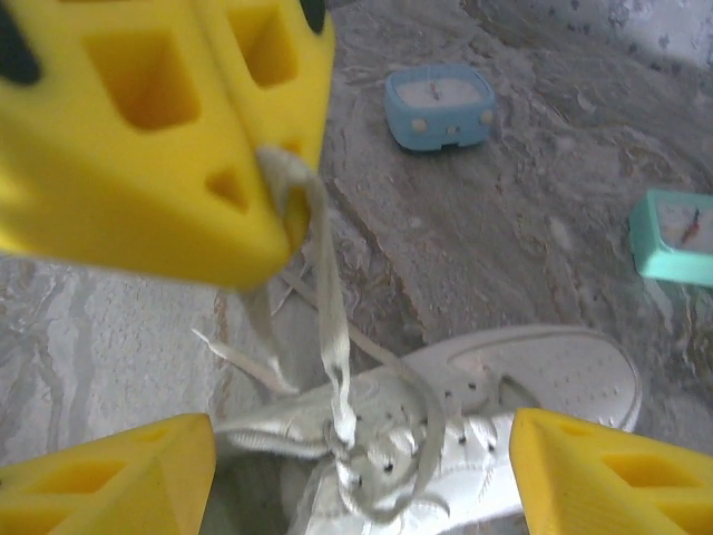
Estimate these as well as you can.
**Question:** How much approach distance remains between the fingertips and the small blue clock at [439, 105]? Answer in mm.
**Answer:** In the gripper's forward direction, the gap from the tips to the small blue clock at [439, 105] measures 341 mm.

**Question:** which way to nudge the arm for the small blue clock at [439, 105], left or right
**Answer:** In the photo, the small blue clock at [439, 105] is found to the right of the gripper.

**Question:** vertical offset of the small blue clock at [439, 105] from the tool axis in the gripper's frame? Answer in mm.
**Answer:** In the tool frame, the vertical correction needed to align with the small blue clock at [439, 105] is 38 mm up.

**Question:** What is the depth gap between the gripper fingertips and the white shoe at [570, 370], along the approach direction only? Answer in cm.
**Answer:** The approach-axis offset between the TCP and the white shoe at [570, 370] is 10.6 cm.

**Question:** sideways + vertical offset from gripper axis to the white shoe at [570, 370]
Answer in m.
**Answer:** The alignment correction needed for the white shoe at [570, 370] in gripper coordinates is 0.107 m to the right and 0.068 m down.

